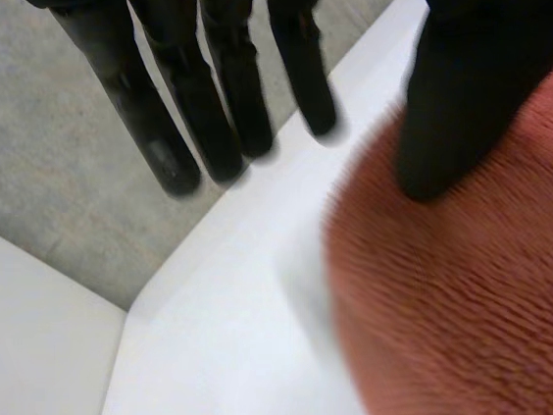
Depth comparison between pixel column 85, row 171 and pixel column 230, row 232: which is farther?
Pixel column 85, row 171

Depth comparison between pixel column 219, row 347 and pixel column 99, row 405: which is farther?
Pixel column 99, row 405

Depth comparison between pixel column 377, row 31 and pixel column 97, row 385: which is farther?
Pixel column 377, row 31

Give me the depth of pixel column 86, row 307.
~524 mm

Let me check the distance from pixel column 219, row 347 to pixel column 230, row 232.
~166 mm

